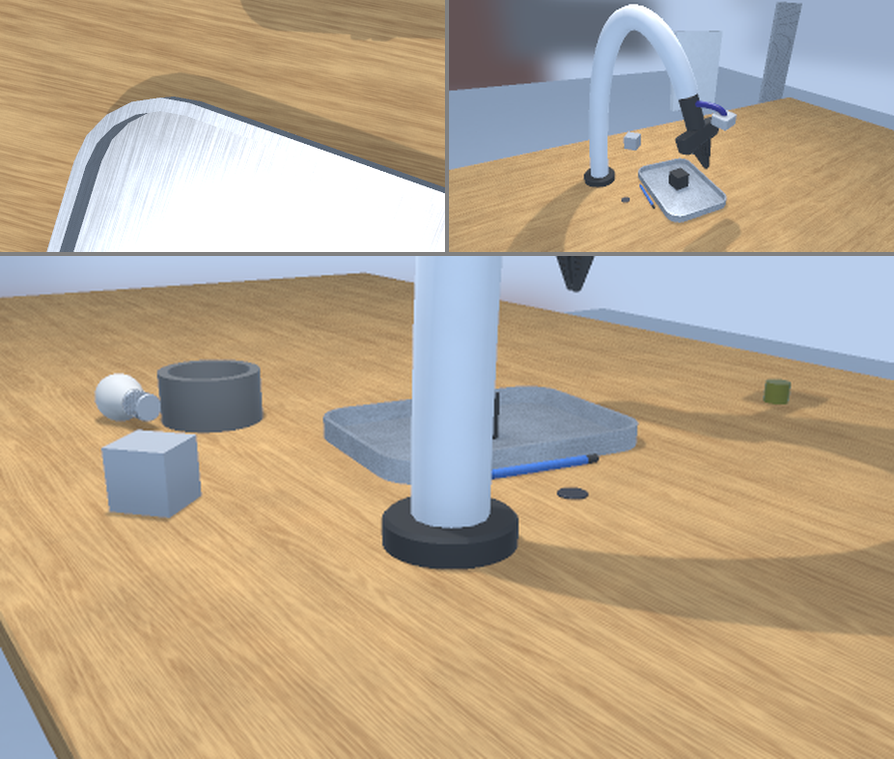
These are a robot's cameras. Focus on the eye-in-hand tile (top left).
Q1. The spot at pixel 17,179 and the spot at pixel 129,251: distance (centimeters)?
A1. Approximately 5.4 centimeters.

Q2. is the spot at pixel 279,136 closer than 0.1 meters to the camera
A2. Nope

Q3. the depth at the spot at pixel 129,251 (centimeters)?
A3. The camera is 27.1 centimeters from the spot at pixel 129,251.

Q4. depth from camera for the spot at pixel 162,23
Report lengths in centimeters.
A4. The spot at pixel 162,23 sits about 26.6 centimeters away.

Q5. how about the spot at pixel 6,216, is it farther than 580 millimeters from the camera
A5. Nope

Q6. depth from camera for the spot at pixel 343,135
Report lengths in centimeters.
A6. Its depth is about 25.7 centimeters.

